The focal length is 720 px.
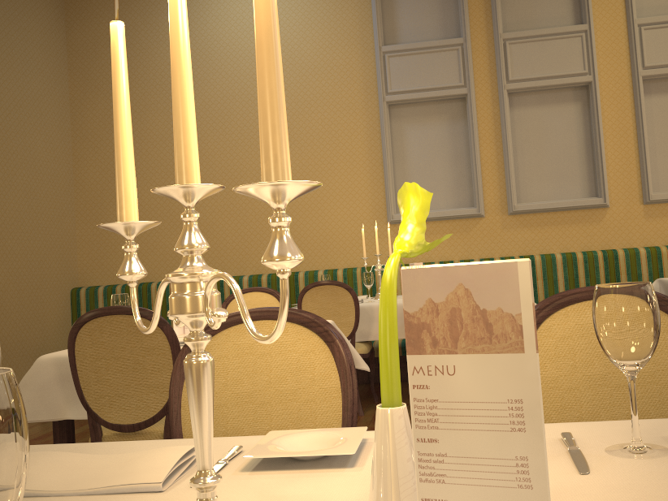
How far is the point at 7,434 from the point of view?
0.44 meters

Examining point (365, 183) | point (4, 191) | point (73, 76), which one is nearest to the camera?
point (4, 191)

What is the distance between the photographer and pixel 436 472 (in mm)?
628

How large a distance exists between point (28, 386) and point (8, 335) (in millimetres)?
3768

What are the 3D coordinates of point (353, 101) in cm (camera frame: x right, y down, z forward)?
(19, -151, 723)

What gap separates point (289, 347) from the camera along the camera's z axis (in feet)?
5.45

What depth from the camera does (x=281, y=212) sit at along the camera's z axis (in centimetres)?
56

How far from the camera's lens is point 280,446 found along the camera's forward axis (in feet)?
3.59

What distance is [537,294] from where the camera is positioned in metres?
6.74

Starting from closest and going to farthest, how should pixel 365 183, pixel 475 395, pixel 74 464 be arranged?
pixel 475 395, pixel 74 464, pixel 365 183

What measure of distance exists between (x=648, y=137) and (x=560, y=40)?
1.27 m

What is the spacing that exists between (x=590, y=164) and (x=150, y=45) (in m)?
4.66

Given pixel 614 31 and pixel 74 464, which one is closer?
pixel 74 464

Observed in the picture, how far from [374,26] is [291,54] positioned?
2.93ft

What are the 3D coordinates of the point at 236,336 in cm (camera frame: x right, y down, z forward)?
(-23, 20, 170)

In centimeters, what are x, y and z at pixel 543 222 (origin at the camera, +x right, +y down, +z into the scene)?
(203, -28, 691)

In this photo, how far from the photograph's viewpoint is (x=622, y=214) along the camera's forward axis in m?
6.80

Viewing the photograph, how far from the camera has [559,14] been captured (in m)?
6.98

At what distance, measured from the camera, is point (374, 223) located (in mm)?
7179

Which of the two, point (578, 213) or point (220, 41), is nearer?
point (578, 213)

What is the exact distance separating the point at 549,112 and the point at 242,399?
6.07 m

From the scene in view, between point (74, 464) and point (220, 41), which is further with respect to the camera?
point (220, 41)

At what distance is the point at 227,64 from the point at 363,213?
2.10m
